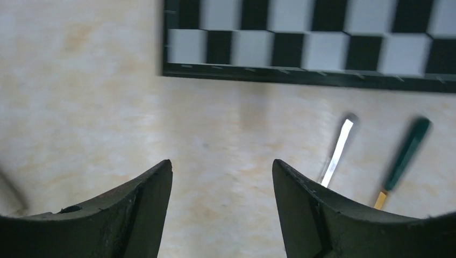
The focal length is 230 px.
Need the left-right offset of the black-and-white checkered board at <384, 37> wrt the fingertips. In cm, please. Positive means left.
-15.5
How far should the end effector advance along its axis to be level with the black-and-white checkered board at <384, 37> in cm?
13.0
